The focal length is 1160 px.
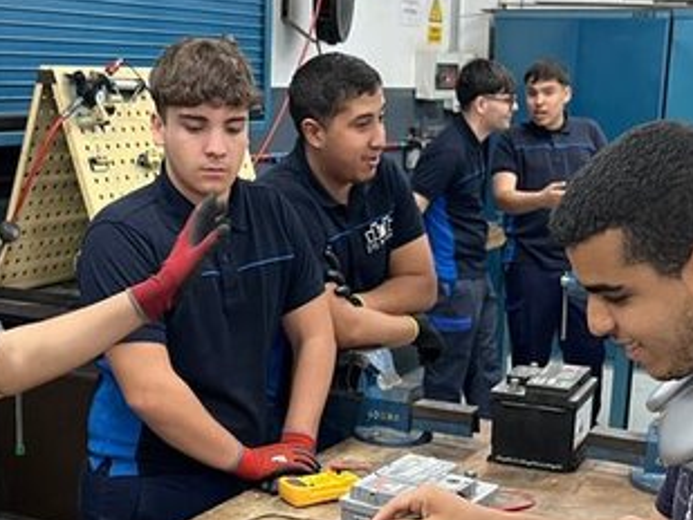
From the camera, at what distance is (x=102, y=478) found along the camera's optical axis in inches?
77.2

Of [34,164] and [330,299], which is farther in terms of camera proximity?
[34,164]

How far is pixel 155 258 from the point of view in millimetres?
1902

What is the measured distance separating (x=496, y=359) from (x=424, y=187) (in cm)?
86

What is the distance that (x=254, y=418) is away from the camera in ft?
6.59

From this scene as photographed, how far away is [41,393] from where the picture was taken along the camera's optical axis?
122 inches

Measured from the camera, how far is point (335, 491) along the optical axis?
1.83 meters

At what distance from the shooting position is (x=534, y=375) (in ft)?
6.86

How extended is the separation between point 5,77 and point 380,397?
162cm

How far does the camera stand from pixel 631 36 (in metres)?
5.31

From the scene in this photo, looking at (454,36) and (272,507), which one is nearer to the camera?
(272,507)

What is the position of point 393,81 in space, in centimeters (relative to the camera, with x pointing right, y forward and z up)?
(22, 542, 80)

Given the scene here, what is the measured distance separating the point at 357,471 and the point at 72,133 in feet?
4.88

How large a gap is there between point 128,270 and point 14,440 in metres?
1.48

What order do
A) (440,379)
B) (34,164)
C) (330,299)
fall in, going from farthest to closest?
(440,379)
(34,164)
(330,299)

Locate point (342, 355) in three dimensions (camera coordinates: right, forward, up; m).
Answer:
(-0.01, 2.27, -0.19)

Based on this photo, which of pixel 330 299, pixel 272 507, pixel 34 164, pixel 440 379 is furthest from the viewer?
pixel 440 379

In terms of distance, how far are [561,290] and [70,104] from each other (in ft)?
6.95

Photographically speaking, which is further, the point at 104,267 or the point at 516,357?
the point at 516,357

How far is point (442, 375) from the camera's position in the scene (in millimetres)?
4079

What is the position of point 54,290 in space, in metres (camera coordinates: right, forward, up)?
(-0.75, 3.00, -0.08)

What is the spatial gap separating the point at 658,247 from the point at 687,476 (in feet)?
0.79

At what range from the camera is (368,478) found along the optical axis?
63.6 inches
